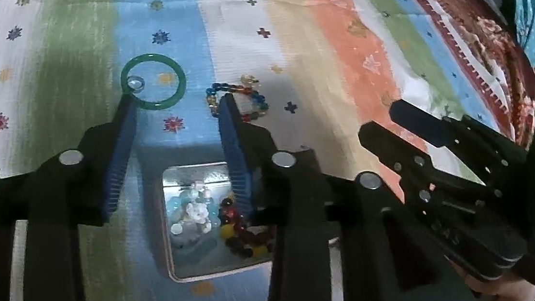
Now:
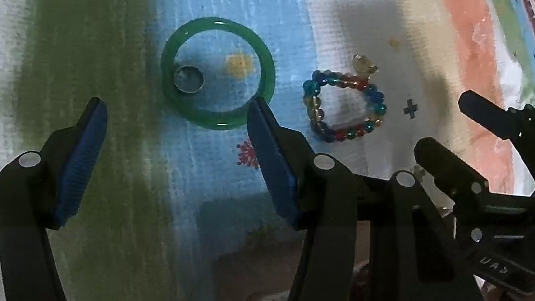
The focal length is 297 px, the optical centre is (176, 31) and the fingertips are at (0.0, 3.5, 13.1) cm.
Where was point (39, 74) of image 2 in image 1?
[50, 77]
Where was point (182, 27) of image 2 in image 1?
[133, 58]
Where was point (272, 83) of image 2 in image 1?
[184, 89]
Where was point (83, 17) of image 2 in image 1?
[78, 51]
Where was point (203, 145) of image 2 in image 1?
[143, 118]
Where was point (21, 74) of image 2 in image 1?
[40, 76]
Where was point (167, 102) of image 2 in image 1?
[123, 95]
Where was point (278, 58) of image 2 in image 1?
[189, 75]
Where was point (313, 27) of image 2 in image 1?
[213, 59]
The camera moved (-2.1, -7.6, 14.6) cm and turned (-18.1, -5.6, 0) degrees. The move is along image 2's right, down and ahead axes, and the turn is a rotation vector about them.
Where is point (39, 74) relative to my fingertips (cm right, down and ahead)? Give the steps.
Same point in image 1: (50, 77)
Lens distortion: significant, but it mostly cancels in the depth
Without the rotation = (50, 77) rotated by (18.1, 5.6, 0) degrees = (83, -18)
Parallax in y = -18 - 74 = -92 px
Pixels from centre = -18 - 31 = -49 px
Depth = (focal length * move down - pixels from centre * move ahead) / parallax = (297 * (-7.6) - (-49) * 14.6) / (-92) = (-2257.2 - (-715.4)) / (-92) = -1541.8 / (-92) = 16.8 cm
Right of the camera: about -8.5 cm
Down from the camera: about 2.6 cm
Offset = (right, down, depth) - fingertips = (-8.5, 2.6, 16.8) - (0.0, 3.5, 13.1) = (-8.5, -0.9, 3.7) cm
Between the fingers? no
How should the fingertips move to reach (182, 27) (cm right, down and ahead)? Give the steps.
Same point in image 1: (133, 58)
Lens distortion: small
Without the rotation = (133, 58) rotated by (18.1, 5.6, 0) degrees = (162, -37)
Parallax in y = -37 - 27 = -64 px
Pixels from centre = -37 - 31 = -68 px
Depth = (focal length * move down - pixels from centre * move ahead) / parallax = (297 * (-7.6) - (-68) * 14.6) / (-64) = (-2257.2 - (-992.8)) / (-64) = -1264.4 / (-64) = 19.8 cm
Right of the camera = (x - centre x) * depth / focal length = (182 - 176) * 19.8 / 297 = 0.4 cm
Down from the camera = (y - centre y) * depth / focal length = (27 - 31) * 19.8 / 297 = -0.3 cm
Offset = (right, down, depth) - fingertips = (0.4, -0.3, 19.8) - (0.0, 3.5, 13.1) = (0.4, -3.8, 6.7) cm
Between the fingers? no
